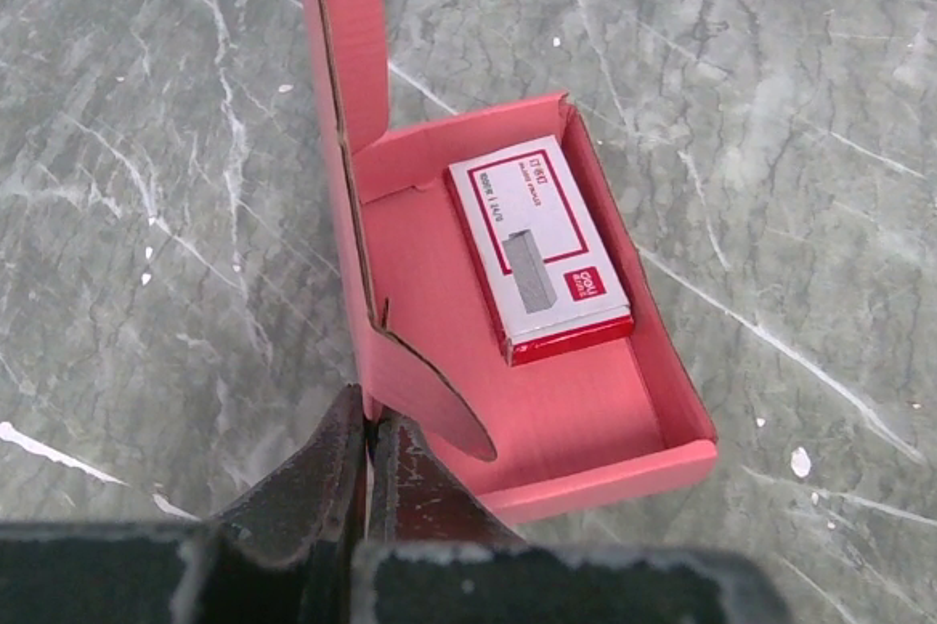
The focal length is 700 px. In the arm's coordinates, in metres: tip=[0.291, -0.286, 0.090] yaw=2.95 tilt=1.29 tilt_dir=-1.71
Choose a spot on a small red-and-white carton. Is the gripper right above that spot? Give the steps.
Small red-and-white carton: at (549, 278)
Spot straight below the gripper: (430, 468)
Gap right in the image ≈ 0.040 m
Gap up in the image ≈ 0.053 m
Image right, in the arm's axes = (cos(yaw), sin(yaw)) = (cos(2.95), sin(2.95)) = (-0.982, 0.190)
Image up, in the arm's axes = (-sin(yaw), cos(yaw)) = (-0.190, -0.982)
Move = gap right · image right + gap up · image up = 0.040 · (-0.982, 0.190) + 0.053 · (-0.190, -0.982) = (-0.049, -0.044) m
New position = tip + move = (0.291, -0.286) + (-0.049, -0.044) = (0.242, -0.330) m
Length of the move = √((-0.049)² + (-0.044)²) = 0.066 m
Lined up (within 0.02 m)? 0.066 ≥ 0.02, so no
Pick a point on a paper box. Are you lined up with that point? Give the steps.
Paper box: at (573, 430)
Spot straight below the gripper: (430, 468)
Gap right in the image ≈ 0.044 m
Gap up in the image ≈ 0.009 m
Image right, in the arm's axes = (cos(yaw), sin(yaw)) = (cos(2.95), sin(2.95)) = (-0.982, 0.190)
Image up, in the arm's axes = (-sin(yaw), cos(yaw)) = (-0.190, -0.982)
Move = gap right · image right + gap up · image up = 0.044 · (-0.982, 0.190) + 0.009 · (-0.190, -0.982) = (-0.045, 0.000) m
New position = tip + move = (0.291, -0.286) + (-0.045, 0.000) = (0.246, -0.286) m
Length of the move = √((-0.045)² + 0.000²) = 0.045 m
Lined up (within 0.02 m)? 0.045 ≥ 0.02, so no
